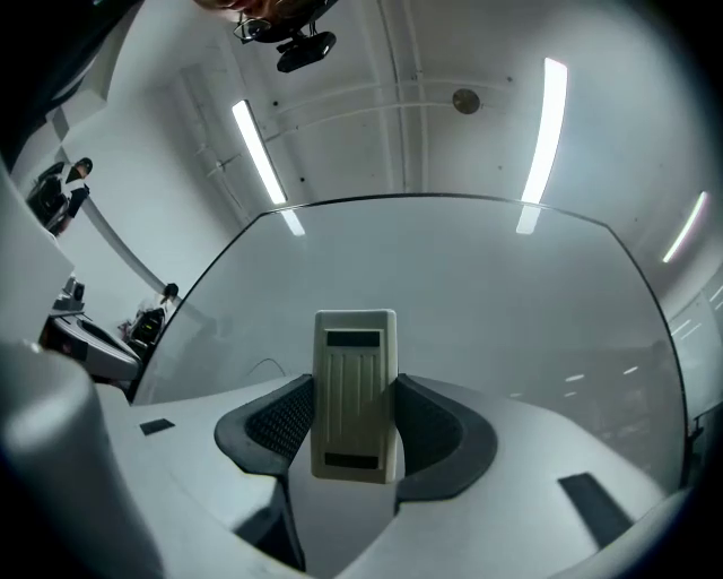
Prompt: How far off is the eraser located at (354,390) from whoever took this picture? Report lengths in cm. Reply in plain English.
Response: 8.8 cm, roughly.

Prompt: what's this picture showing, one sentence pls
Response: A gripper with dark textured fingers holds a pale beige rectangular object with black strips in front of a large whiteboard.

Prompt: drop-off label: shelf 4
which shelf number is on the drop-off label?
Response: The drop-off label says shelf 4.

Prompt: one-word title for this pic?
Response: Gripping

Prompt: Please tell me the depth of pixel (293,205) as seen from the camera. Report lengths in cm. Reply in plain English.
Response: 256.7 cm, roughly.

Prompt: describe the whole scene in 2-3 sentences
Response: A wide fisheye view shows a two-fingered gripper holding a beige block-like item with ridges and two black strips. A big whiteboard fills most of the background, under a white ceiling with long strip lights. People are partly visible at the left and top edges.

